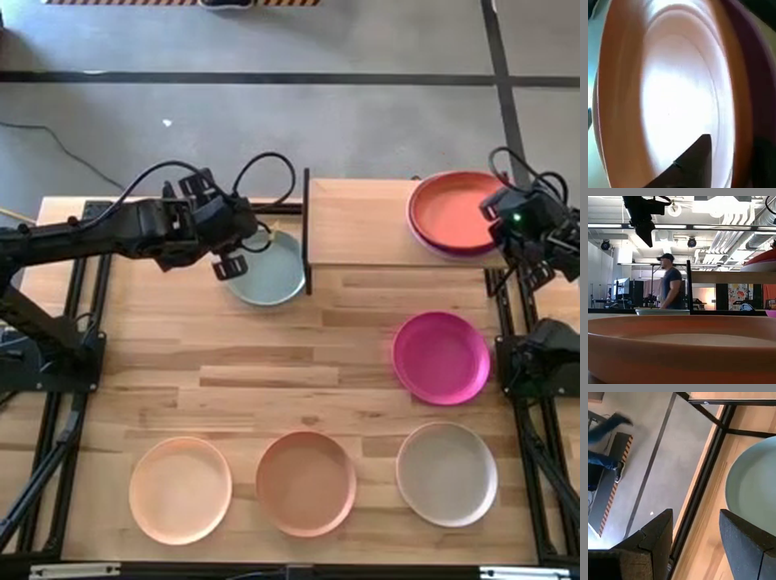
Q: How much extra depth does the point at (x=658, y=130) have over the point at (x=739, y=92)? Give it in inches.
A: Roughly 4.5 inches.
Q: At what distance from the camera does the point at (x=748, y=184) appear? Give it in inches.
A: Roughly 3.4 inches.
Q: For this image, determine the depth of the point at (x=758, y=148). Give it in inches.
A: Roughly 3.3 inches.
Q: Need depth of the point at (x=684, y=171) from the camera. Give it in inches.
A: Roughly 2.6 inches.
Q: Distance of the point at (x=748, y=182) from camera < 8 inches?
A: Yes.
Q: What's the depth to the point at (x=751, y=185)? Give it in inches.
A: Roughly 3.6 inches.
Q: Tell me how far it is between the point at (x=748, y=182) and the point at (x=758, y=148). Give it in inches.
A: Roughly 0.6 inches.
